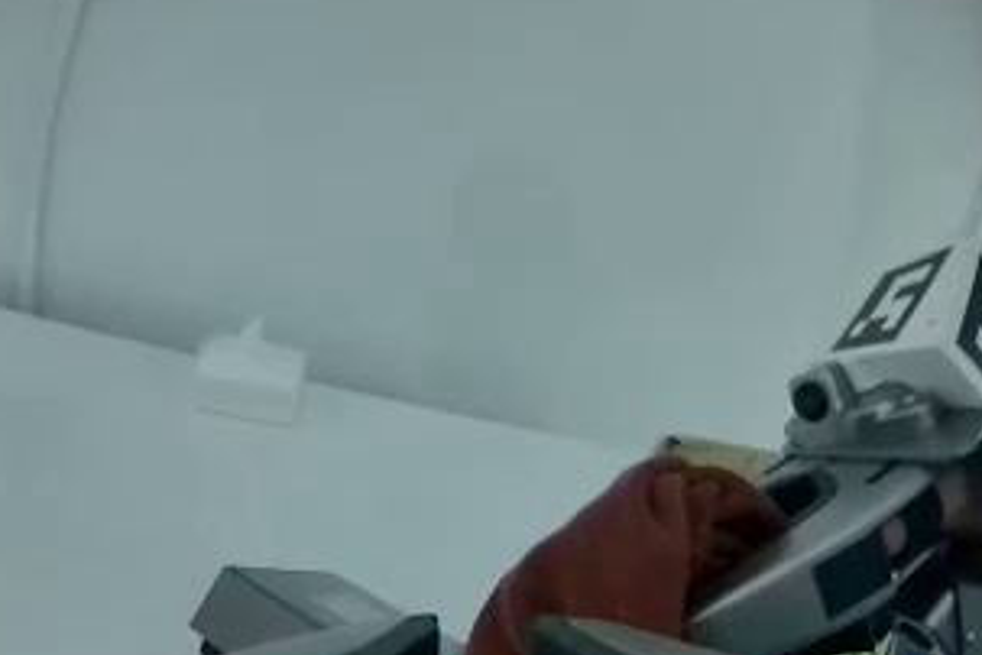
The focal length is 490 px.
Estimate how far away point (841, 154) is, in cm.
73.4
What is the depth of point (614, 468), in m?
0.64
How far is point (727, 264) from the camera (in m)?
0.75
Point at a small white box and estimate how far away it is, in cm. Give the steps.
Location: (244, 371)
Opposite edges: (194, 360), (303, 378)
Span in pixels = √((303 − 194)² + (378 − 360)²) = 110 px
Physical span ≈ 10.2 cm
Depth = focal length × physical span ÷ span in pixels = 490 × 10.2 ÷ 110 = 45.4 cm
